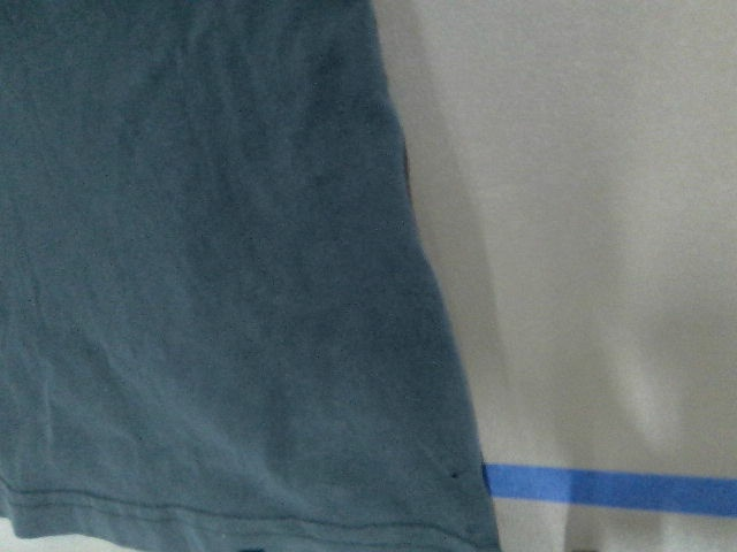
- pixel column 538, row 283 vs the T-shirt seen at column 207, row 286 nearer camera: pixel column 538, row 283
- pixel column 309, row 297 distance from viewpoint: 0.160 meters
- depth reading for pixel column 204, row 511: 0.197 meters
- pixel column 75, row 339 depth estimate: 0.206 meters
